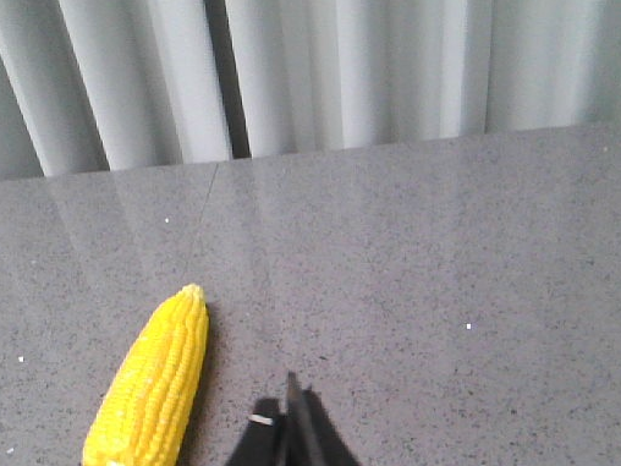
**Question:** how far forward must the claw go to be level with the corn @ (137,432)
(A) 7.0in
(B) 3.6in
(C) 0.9in
(D) 1.8in
**Answer:** A

**Question:** Can you see if the corn @ (137,432) is left of the fingertips?
(A) Yes
(B) No
**Answer:** A

